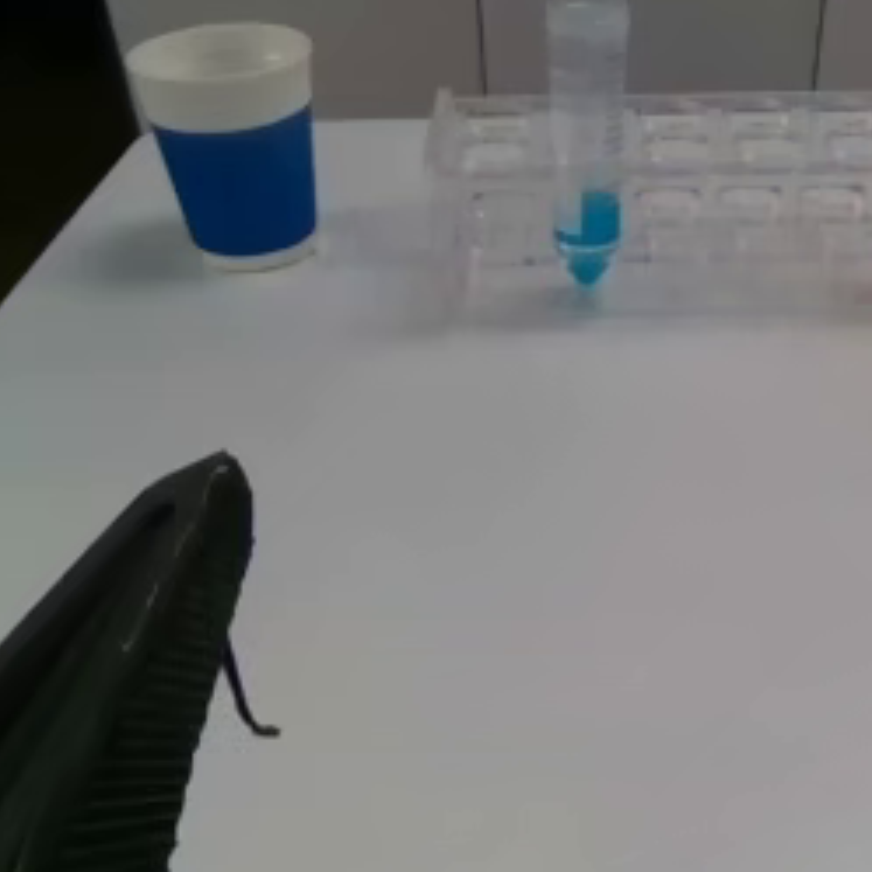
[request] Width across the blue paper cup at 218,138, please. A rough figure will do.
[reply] 0.06 m.
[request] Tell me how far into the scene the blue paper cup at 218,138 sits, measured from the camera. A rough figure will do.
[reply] 0.48 m.
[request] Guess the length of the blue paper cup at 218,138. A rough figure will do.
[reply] 0.11 m.
